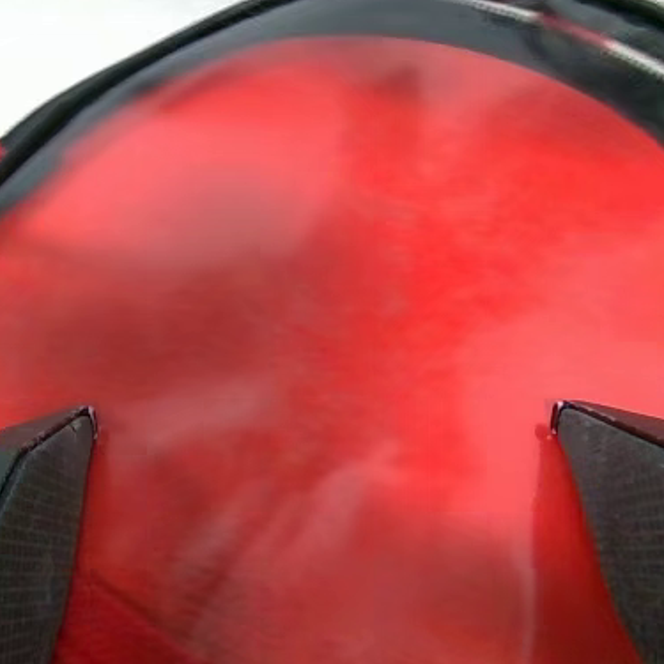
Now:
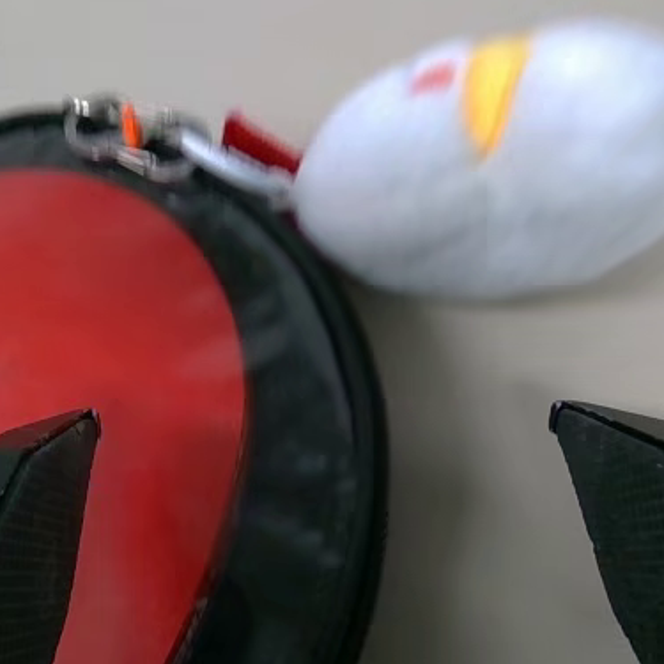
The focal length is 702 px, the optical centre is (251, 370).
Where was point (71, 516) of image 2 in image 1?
on the gripper
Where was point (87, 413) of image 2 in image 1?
on the gripper
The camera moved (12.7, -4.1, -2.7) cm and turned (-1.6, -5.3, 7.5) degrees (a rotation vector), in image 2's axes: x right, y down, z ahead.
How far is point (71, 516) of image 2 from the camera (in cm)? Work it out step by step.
Match in image 1: it moves with the camera, so can't triangulate
Estimated depth ≈ 8.8 cm
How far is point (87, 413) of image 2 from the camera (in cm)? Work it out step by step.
Match in image 1: it moves with the camera, so can't triangulate
Estimated depth ≈ 9.7 cm
